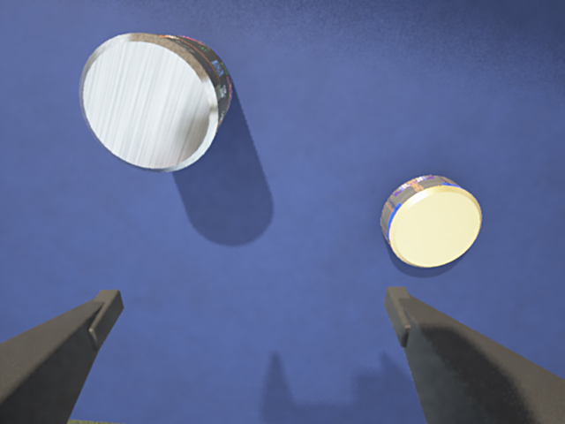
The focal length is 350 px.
Quick one: depth of the point at (476, 177)? Measure in centimeters. No need to be exact. Say it as you would aloud. -> thirty-four centimetres
Tell me how far it is between the can at (154, 99) and the point at (335, 281). Measure in centimeters. No need to be exact. Say it as you would aloud. -> twenty-seven centimetres
How far from the camera would you say the point at (335, 281) is? Measure in centimeters. No need to be exact. Say it as you would aloud. -> thirty-eight centimetres
